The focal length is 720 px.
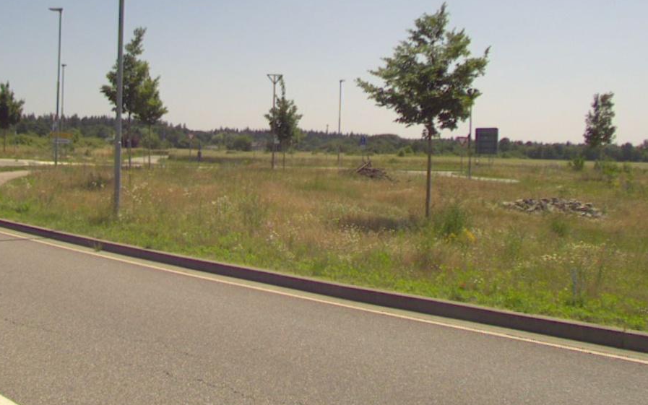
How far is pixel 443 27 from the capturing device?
15.5 metres

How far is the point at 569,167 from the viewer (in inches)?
2516

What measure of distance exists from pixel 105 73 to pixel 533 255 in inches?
647

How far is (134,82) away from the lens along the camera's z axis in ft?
76.3

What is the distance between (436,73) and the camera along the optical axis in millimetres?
15356

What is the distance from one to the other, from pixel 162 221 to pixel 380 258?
5.62 m

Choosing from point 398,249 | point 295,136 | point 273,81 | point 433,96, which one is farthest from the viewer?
point 295,136

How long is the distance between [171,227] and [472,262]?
601cm

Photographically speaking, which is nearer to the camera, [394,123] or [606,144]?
[394,123]

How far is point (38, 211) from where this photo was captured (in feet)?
53.3

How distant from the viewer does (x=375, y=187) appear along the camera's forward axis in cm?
2688

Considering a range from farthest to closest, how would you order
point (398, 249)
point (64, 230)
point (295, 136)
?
point (295, 136) > point (64, 230) > point (398, 249)

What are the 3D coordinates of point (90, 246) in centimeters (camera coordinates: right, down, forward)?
(-405, 76, 1219)

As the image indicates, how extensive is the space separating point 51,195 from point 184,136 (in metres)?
28.7

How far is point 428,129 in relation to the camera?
15.7 meters

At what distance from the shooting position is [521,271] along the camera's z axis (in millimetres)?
10133

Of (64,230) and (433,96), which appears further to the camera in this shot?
(433,96)

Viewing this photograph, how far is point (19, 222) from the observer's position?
48.4 ft

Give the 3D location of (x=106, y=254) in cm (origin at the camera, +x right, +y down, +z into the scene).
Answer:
(-354, 85, 1148)

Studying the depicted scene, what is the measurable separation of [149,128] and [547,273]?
29.7 meters

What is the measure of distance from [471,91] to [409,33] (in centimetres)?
172

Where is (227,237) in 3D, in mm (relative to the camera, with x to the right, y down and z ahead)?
(-1604, 571, 11907)

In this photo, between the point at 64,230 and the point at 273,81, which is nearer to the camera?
the point at 64,230
